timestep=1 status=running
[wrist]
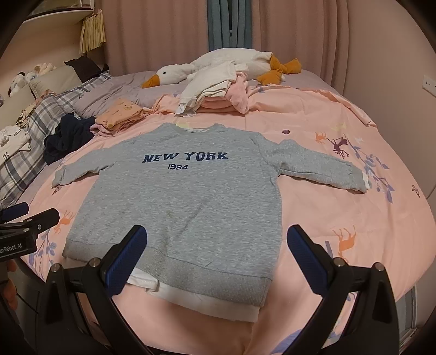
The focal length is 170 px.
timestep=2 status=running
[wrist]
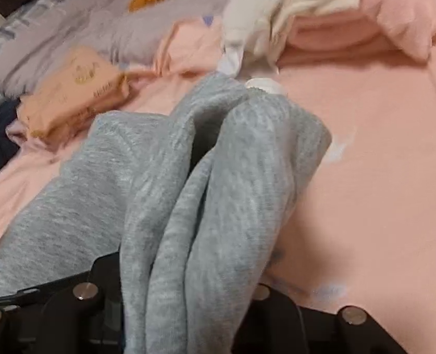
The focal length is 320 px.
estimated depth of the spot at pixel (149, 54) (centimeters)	50.2
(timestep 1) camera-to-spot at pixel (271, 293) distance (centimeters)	17.5
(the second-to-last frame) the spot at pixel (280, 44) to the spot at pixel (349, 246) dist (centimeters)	146.9
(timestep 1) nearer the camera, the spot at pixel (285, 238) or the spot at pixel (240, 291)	spot at pixel (240, 291)
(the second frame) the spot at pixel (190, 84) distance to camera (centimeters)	45.4
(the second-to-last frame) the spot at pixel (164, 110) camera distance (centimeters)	64.1
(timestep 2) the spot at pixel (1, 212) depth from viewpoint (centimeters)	36.8
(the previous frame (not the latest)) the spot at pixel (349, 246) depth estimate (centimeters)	20.3
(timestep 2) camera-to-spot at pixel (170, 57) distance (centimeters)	46.7
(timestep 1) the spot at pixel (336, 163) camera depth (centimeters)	35.3
